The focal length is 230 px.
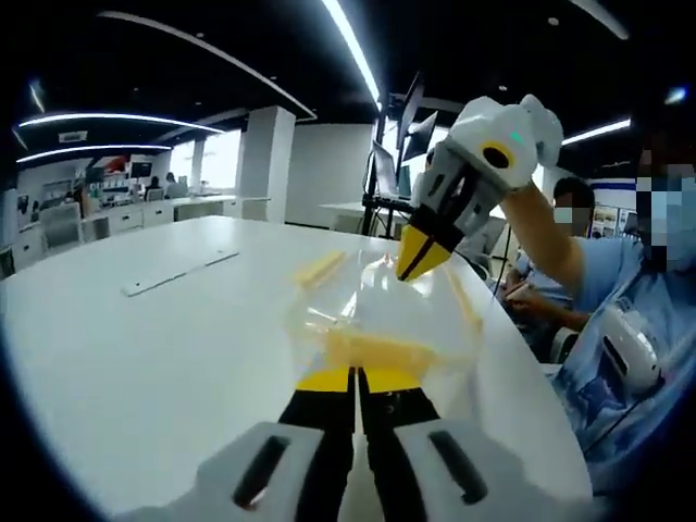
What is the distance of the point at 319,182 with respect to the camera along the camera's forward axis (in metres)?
4.901

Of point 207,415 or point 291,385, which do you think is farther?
point 291,385

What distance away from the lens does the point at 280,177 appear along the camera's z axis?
4344 millimetres

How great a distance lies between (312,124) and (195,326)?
5.601 metres

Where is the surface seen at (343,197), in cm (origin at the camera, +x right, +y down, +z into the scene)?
(-24.8, -135.2, 486.1)

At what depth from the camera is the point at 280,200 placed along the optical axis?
451.5 cm

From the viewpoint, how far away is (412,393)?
79 millimetres

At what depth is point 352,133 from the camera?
456.7 cm

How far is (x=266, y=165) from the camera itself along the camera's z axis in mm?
3954

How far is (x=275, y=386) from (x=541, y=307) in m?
0.847

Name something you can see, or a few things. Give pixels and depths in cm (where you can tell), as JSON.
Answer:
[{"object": "box", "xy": [374, 309]}, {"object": "flat white strip", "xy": [173, 273], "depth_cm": 32.8}, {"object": "table", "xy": [131, 358]}]

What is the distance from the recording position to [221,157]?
4.629 metres

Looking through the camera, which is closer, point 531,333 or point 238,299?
point 238,299

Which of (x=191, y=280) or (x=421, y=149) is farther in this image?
(x=421, y=149)

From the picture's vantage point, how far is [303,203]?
5.068m

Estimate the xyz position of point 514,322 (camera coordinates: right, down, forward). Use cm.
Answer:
(57.0, 22.3, 65.0)

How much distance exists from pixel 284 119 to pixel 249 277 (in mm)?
4803

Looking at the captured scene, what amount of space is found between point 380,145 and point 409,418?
1076 millimetres
